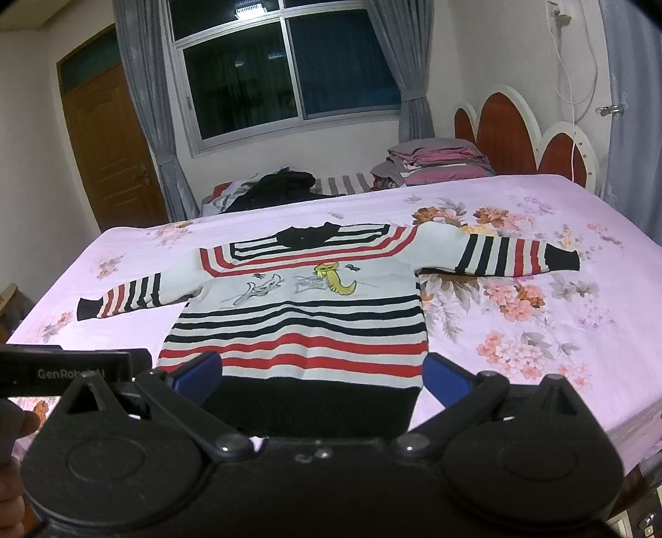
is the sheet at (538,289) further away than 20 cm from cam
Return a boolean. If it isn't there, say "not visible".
true
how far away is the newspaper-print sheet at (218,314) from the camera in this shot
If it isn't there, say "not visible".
not visible
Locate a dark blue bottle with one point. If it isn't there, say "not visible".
not visible
